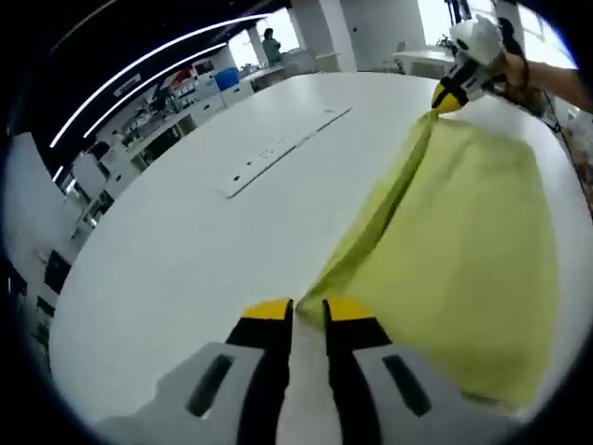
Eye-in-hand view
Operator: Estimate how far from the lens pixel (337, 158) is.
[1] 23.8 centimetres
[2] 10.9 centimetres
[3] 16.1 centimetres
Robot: 1
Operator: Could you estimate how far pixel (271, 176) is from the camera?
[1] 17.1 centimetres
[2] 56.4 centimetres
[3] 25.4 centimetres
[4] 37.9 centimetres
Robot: 3
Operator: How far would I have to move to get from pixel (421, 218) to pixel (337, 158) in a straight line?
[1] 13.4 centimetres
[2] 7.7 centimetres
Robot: 1
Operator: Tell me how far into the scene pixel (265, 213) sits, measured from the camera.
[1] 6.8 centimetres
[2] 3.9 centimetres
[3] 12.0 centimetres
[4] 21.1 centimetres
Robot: 4
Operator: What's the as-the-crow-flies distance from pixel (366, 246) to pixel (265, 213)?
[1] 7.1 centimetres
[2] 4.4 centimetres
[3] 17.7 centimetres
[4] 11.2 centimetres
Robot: 4
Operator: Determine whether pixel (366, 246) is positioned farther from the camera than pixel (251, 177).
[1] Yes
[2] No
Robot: 2
